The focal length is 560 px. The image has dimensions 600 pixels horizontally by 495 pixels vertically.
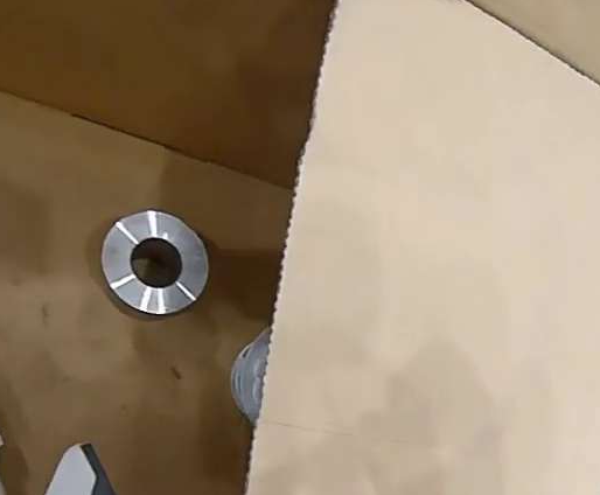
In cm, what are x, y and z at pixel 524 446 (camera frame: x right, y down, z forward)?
(6.5, 6.1, 15.8)

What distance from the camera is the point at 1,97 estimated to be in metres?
0.281

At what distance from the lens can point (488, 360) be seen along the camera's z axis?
158 millimetres

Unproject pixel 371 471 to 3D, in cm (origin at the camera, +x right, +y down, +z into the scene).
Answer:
(1.6, 6.0, 14.2)

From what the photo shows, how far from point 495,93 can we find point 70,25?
15.1cm

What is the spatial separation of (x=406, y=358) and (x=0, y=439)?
18.1 centimetres

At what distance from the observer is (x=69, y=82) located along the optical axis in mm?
268

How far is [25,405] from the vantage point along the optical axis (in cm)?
25.5

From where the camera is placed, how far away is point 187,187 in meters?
0.302

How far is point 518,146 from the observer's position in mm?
174

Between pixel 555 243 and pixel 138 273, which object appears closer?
pixel 555 243

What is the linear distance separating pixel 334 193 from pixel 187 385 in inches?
6.51

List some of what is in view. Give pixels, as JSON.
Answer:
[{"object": "metal ring", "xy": [152, 264]}]

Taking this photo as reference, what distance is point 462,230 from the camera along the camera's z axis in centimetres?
16.3

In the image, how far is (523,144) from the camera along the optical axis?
175 millimetres

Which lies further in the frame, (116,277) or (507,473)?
(116,277)

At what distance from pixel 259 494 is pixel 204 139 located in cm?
19.3
